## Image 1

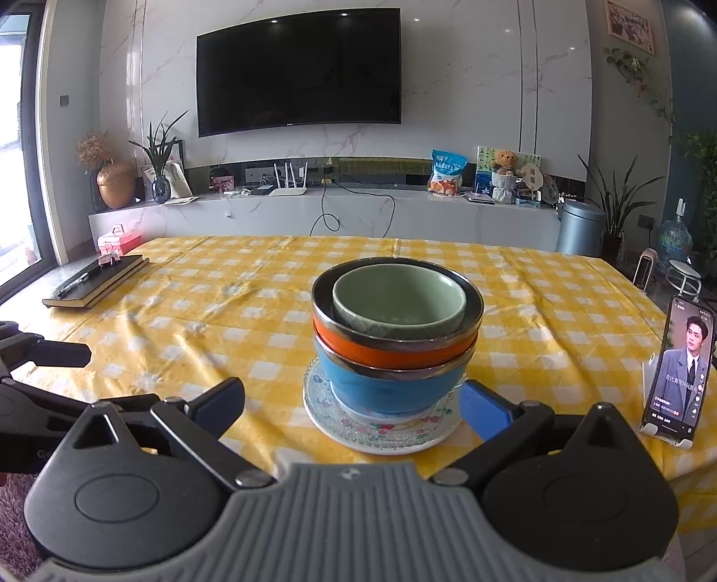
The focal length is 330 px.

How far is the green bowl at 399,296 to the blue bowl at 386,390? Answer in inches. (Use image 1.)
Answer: ~3.4 in
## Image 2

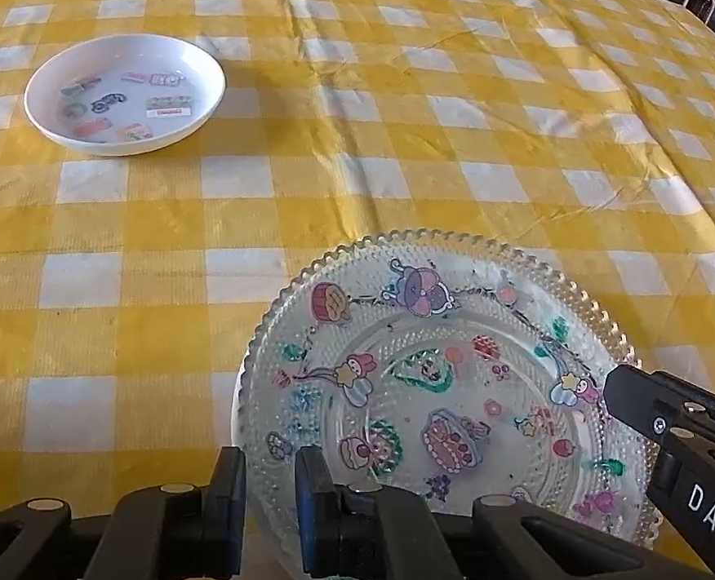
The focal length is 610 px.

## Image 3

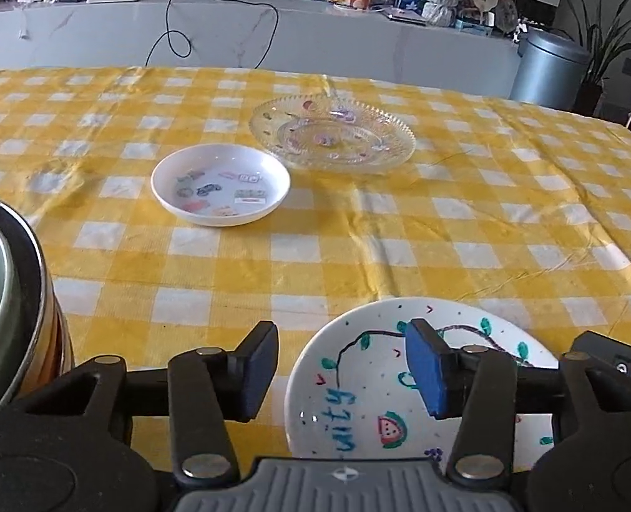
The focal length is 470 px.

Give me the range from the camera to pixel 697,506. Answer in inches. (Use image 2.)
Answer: ~4.5 in
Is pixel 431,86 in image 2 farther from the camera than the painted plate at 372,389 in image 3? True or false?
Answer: true
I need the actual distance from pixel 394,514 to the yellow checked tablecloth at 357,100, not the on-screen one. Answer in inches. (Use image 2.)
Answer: ~9.7 in
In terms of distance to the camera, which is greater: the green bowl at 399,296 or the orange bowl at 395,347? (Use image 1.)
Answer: the green bowl
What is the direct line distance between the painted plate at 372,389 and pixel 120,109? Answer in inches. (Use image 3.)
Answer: ~13.9 in
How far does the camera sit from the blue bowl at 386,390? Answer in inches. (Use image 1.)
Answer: ~8.1 in
